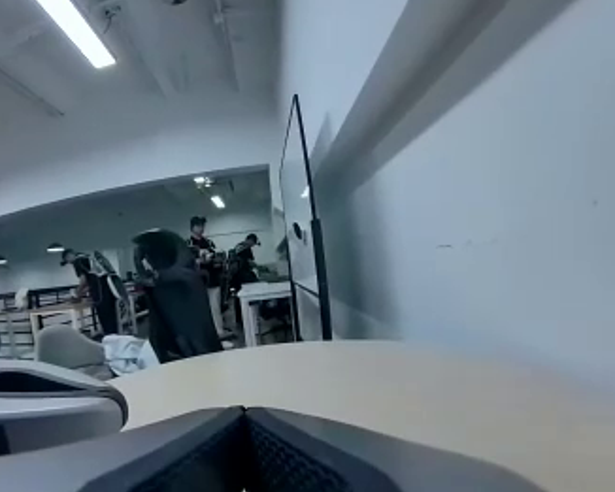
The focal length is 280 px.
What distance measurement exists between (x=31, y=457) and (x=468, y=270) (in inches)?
32.34

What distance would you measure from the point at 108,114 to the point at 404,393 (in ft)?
13.053

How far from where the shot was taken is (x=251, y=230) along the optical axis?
3718 millimetres

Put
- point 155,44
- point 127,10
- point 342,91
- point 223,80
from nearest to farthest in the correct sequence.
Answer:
point 342,91
point 127,10
point 155,44
point 223,80

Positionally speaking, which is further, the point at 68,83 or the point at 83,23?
the point at 68,83

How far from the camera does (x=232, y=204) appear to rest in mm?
3676

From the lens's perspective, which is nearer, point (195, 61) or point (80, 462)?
point (80, 462)

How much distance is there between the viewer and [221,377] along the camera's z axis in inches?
24.42

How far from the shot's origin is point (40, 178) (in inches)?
105.72

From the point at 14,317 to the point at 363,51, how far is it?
4588 millimetres

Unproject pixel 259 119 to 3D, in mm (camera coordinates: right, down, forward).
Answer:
(-506, -1441, 3054)

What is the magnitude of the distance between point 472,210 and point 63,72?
3.751 meters

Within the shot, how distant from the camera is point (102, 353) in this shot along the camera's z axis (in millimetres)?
1249

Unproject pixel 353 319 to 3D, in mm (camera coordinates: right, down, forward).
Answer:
(305, 469, 1810)

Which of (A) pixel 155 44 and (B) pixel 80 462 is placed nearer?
(B) pixel 80 462

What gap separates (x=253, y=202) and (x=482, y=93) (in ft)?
11.031

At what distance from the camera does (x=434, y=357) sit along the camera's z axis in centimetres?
63.8

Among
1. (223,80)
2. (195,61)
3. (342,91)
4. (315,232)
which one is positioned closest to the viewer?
(342,91)

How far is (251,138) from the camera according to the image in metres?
3.048

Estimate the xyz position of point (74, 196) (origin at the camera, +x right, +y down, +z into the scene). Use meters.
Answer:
(-2.859, -0.666, 2.781)

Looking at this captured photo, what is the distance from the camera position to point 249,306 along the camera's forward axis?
2.784 meters

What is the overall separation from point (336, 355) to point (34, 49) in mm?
3558

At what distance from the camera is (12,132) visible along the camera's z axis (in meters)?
2.550
